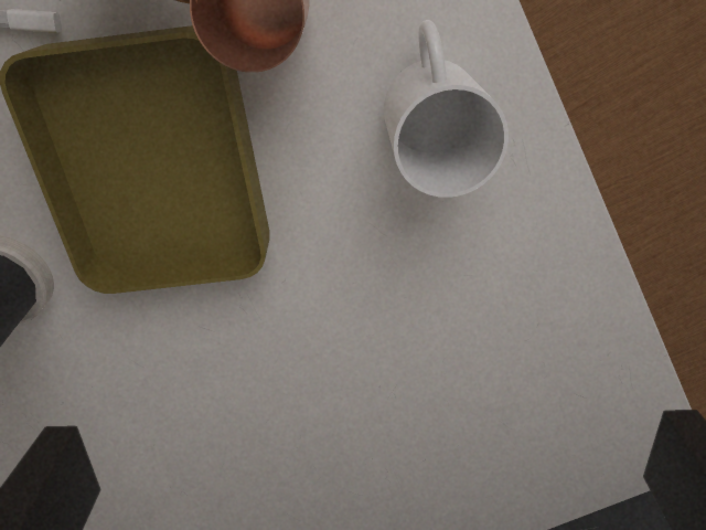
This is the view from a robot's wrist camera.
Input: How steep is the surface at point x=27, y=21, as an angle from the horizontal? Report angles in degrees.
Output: 0°
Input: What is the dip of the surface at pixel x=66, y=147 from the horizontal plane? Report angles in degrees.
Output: 0°
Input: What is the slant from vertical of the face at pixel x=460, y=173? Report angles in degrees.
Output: 0°
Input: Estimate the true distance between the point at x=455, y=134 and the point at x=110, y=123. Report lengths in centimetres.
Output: 29.4cm
